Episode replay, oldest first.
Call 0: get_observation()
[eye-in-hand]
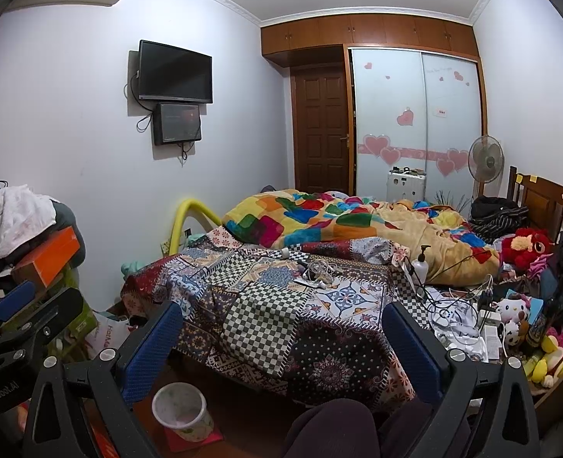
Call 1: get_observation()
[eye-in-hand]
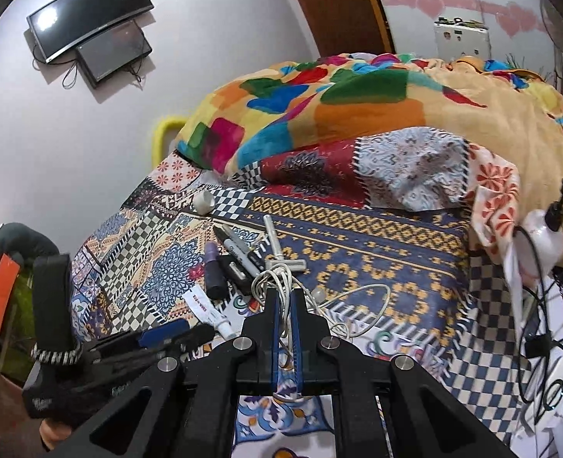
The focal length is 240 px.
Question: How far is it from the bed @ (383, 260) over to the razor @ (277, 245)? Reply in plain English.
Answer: The 3D distance between the bed @ (383, 260) and the razor @ (277, 245) comes to 121 millimeters.

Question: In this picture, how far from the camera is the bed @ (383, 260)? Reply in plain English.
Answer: The bed @ (383, 260) has a depth from the camera of 220 millimeters.

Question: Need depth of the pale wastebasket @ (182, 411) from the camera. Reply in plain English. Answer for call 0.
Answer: The pale wastebasket @ (182, 411) appears at a camera distance of 625 millimeters.

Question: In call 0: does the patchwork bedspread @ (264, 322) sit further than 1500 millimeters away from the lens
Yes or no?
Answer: No

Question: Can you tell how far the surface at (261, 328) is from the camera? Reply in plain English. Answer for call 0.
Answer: The depth of the surface at (261, 328) is 601 millimeters.

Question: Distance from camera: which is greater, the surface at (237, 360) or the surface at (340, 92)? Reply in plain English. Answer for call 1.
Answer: Depth comparison of the surface at (237, 360) and the surface at (340, 92): the farther is the surface at (340, 92).

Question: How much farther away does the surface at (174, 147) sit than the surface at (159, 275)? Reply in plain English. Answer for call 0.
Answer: Taking the surface at (159, 275) as the reference, the surface at (174, 147) is farther away by 801 millimeters.

